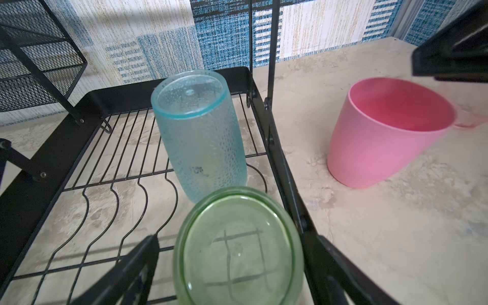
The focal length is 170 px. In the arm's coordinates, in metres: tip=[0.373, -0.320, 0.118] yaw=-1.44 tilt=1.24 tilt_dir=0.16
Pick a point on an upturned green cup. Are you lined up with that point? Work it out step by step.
Upturned green cup: pixel (238, 266)
Going straight down, the gripper lands at: (232, 246)
Offset right in the picture ≈ 0.004 m
Offset up in the picture ≈ -0.011 m
Picture right, in the arm's axes = (cos(yaw), sin(yaw)) = (cos(-1.44), sin(-1.44)) = (0.130, -0.991)
Picture up, in the arm's axes = (-sin(yaw), cos(yaw)) = (0.991, 0.130)
Move = offset right · picture right + offset up · picture up = 0.004 · (0.130, -0.991) + (-0.011) · (0.991, 0.130) = (-0.010, -0.005) m
Goal = tip + move = (0.373, -0.320) + (-0.010, -0.005) = (0.363, -0.325) m
Distance to move = √((-0.010)² + (-0.005)²) = 0.011 m
Lined up (within 0.02 m)? 0.011 < 0.02, so yes
